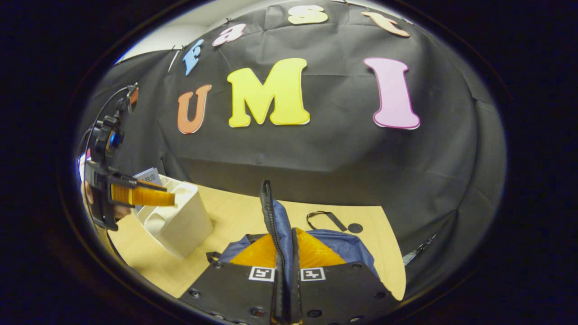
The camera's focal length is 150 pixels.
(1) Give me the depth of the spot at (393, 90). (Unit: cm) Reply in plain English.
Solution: Along the camera's viewing axis, the spot at (393, 90) is 30.7 cm out.
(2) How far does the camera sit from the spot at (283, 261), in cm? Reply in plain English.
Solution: Measured from the camera, the spot at (283, 261) is 8.0 cm away.
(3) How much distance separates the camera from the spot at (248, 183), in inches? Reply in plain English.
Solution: The spot at (248, 183) lies at roughly 24.2 in from the camera.
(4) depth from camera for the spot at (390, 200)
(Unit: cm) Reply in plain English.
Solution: Seen from the camera, the spot at (390, 200) lies at a depth of 46.3 cm.
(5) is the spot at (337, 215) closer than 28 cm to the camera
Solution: no
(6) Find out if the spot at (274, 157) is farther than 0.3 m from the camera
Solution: yes
